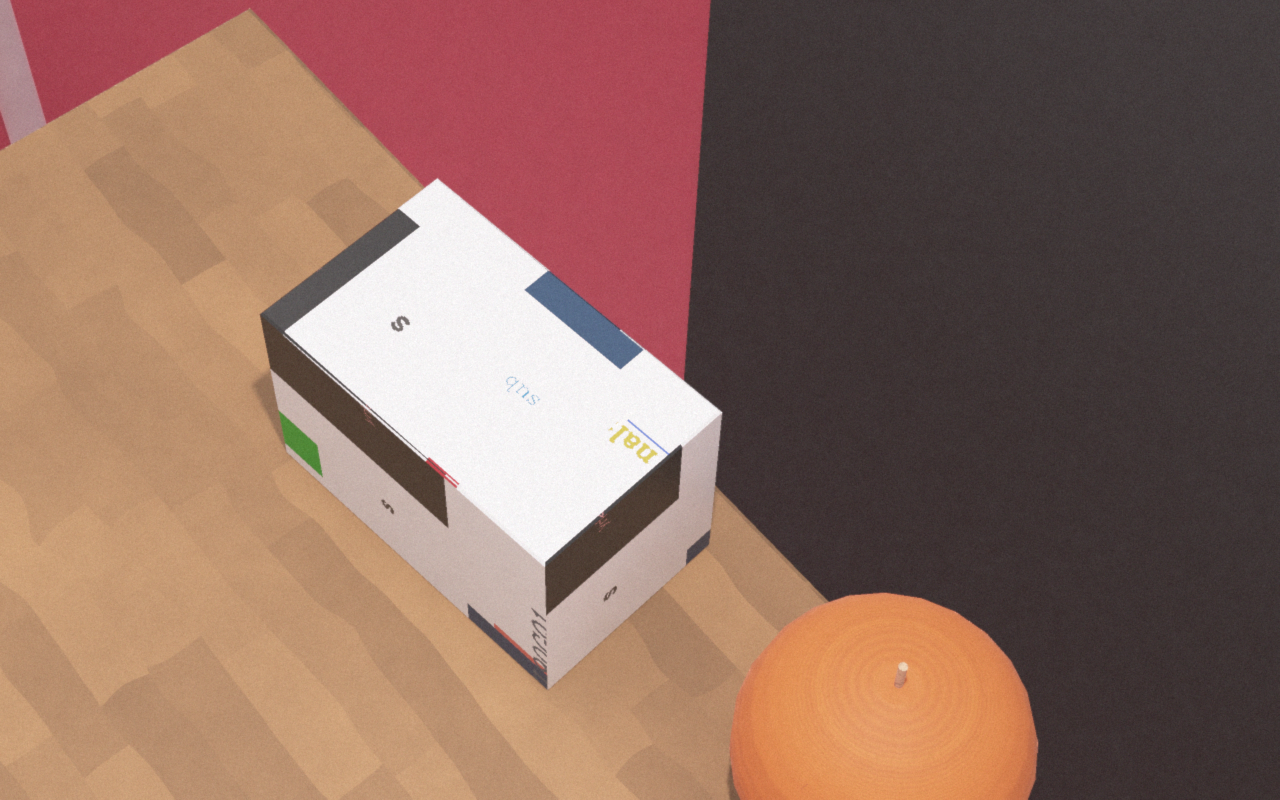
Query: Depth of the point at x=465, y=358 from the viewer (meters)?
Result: The point at x=465, y=358 is at a depth of 0.669 m.
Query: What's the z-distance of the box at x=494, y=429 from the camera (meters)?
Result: The depth of the box at x=494, y=429 is 0.656 m.
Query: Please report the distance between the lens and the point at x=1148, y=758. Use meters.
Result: In camera coordinates, the point at x=1148, y=758 has a depth of 1.135 m.
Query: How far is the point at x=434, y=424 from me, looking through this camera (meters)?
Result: The camera's distance to the point at x=434, y=424 comes out to 0.657 m.
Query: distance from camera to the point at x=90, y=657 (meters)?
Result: The range from the camera to the point at x=90, y=657 is 0.701 m.
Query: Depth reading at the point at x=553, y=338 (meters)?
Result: Along the camera's viewing axis, the point at x=553, y=338 is 0.673 m out.
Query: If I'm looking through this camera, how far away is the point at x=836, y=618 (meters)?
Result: The camera is separated from the point at x=836, y=618 by 0.636 m.
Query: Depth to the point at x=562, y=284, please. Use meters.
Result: Measured from the camera, the point at x=562, y=284 is 0.683 m away.
